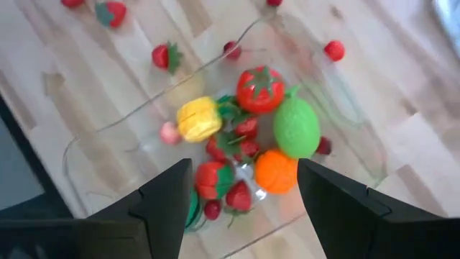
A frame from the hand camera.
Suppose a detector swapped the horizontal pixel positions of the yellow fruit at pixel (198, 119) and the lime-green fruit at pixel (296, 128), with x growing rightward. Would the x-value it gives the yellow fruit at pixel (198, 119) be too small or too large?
too large
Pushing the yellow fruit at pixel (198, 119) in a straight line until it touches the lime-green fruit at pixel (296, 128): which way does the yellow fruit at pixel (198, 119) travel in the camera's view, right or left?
right
